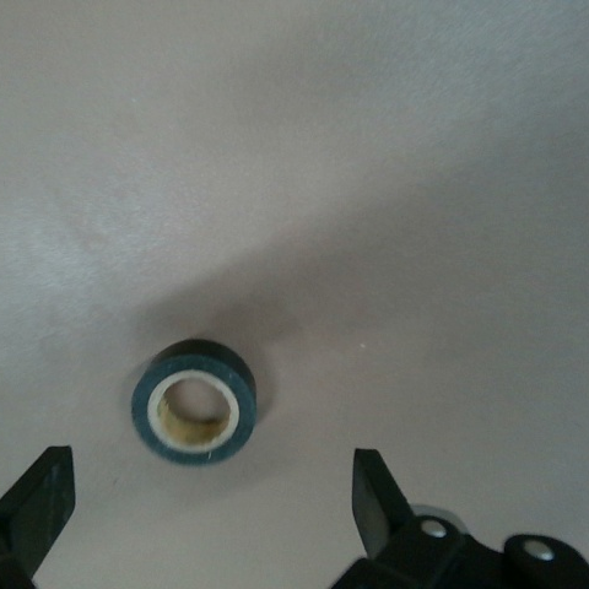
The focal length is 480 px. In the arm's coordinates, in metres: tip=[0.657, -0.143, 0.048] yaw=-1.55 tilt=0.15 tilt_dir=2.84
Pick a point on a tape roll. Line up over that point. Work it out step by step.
Tape roll: at (195, 401)
Going straight down, the gripper lands at: (222, 431)
Offset right in the picture: about -0.014 m
Offset up in the picture: about 0.006 m
Picture right, in the arm's axes = (cos(yaw), sin(yaw)) = (cos(-1.55), sin(-1.55)) = (0.021, -1.000)
Picture up, in the arm's axes = (-sin(yaw), cos(yaw)) = (1.000, 0.021)
Move = offset right * picture right + offset up * picture up = -0.014 * (0.021, -1.000) + 0.006 * (1.000, 0.021) = (0.006, 0.014) m
Target = tip + move = (0.657, -0.143) + (0.006, 0.014) = (0.663, -0.129) m
Distance to move = sqrt(0.006^2 + 0.014^2) = 0.015 m
Already lined up (within 0.02 m)? 0.015 < 0.02, so yes
